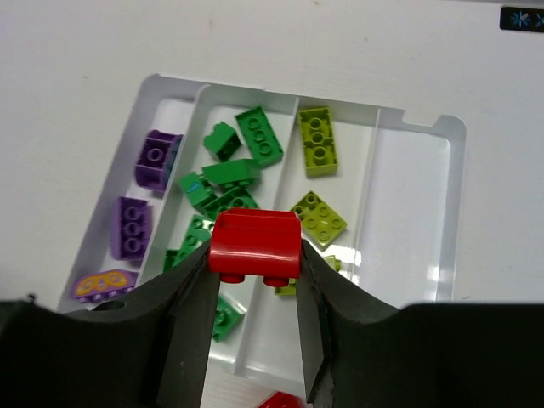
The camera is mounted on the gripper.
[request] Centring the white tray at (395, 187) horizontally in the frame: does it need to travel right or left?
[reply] left
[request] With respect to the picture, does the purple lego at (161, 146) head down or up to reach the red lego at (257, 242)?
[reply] down
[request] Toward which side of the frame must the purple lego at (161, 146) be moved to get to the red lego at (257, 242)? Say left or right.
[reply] right
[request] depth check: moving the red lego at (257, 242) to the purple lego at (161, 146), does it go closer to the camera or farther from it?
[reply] farther
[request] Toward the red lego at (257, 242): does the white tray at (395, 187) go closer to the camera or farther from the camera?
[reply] closer
